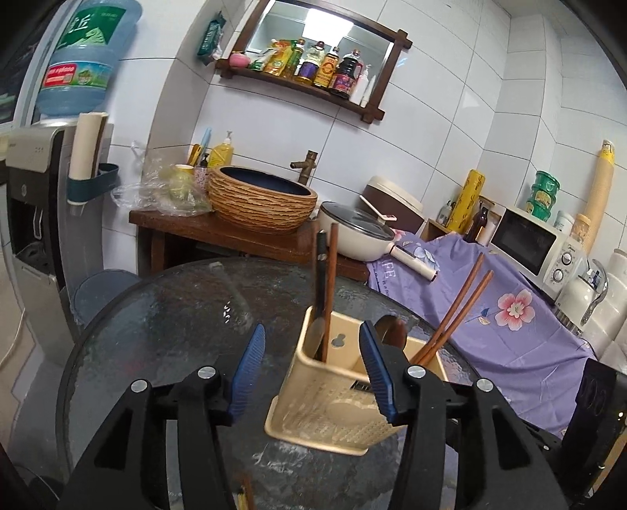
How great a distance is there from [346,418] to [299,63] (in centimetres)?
111.7

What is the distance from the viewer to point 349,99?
0.830m

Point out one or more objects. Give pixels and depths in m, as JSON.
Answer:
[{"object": "lidded white pan", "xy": [359, 232], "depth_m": 0.721}]

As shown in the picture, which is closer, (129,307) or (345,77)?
(129,307)

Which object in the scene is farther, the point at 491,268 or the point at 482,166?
the point at 482,166

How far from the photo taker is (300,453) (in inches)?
8.53

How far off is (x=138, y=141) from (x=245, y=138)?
0.506 meters

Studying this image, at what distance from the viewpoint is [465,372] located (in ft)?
1.455

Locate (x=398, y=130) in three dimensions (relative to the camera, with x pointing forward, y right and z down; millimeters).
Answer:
(991, 417, -650)

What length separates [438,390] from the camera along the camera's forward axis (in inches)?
2.41

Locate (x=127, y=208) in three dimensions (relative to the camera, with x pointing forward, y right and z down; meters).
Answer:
(0.556, -0.564, -0.168)

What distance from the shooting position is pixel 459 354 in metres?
0.507

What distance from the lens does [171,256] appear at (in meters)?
0.720

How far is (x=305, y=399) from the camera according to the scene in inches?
7.10

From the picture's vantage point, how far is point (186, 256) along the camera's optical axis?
0.829m

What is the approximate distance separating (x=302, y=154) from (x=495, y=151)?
3.641ft

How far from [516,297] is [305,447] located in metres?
0.866

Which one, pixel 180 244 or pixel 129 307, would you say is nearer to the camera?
pixel 129 307
